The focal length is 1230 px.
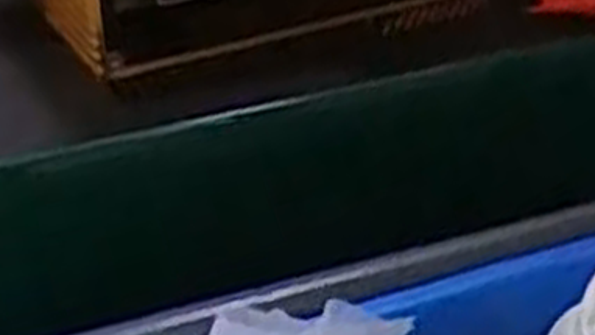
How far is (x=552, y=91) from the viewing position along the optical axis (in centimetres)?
53.2

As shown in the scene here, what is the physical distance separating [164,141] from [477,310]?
0.422ft

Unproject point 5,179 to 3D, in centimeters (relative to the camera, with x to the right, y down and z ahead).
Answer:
(-10.4, 0.4, 43.8)

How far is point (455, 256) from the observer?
439mm

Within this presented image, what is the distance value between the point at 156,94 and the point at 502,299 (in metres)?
0.17

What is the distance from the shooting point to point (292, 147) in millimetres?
493

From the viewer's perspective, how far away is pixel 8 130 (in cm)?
47.2

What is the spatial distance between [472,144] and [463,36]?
0.05 meters

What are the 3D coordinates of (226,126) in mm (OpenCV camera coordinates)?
(-27, -15, 463)

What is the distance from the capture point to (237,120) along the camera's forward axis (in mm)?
462

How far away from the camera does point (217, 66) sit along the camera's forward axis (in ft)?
1.66

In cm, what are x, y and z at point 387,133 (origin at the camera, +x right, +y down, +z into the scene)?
(3.7, -1.4, 51.0)

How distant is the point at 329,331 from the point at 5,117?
0.17 meters

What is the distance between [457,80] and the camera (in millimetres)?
495

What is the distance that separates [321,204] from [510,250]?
4.53 inches

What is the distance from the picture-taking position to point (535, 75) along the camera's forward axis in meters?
0.52

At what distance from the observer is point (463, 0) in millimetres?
543
